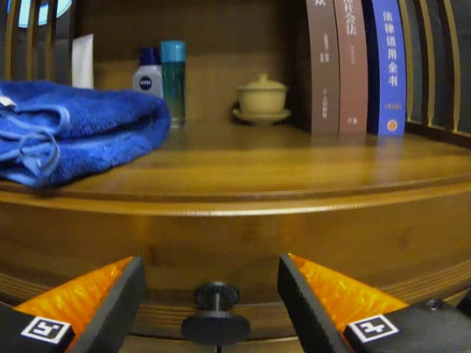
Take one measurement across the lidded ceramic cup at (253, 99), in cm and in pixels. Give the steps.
Actual size ≈ 7.0 cm
Edges: (236, 101), (285, 97)
Size in pixels = √((285 − 236)² + (101 − 97)²) = 49 px
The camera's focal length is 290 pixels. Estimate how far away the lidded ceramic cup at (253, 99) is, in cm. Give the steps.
Depth = focal length × actual size / size in pixels = 290 × 7.0 / 49 = 41.4 cm
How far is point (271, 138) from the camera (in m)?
0.312
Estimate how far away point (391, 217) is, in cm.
14.3
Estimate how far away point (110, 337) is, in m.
0.077
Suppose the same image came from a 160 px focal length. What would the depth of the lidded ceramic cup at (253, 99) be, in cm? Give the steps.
Depth = focal length × actual size / size in pixels = 160 × 7.0 / 49 = 22.9 cm
